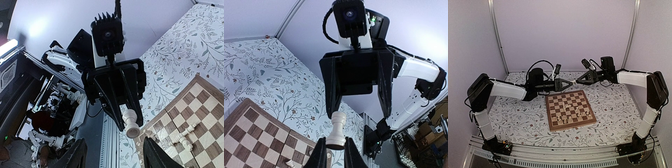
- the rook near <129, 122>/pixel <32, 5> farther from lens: pixel <32, 5>
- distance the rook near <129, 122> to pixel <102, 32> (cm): 10.0
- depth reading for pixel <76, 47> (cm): 21.5
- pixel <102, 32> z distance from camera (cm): 12.5
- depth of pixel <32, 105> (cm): 303.7
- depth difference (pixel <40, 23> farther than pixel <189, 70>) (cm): 26.5
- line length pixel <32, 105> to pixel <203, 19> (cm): 401.8
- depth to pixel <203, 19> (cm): 37.6
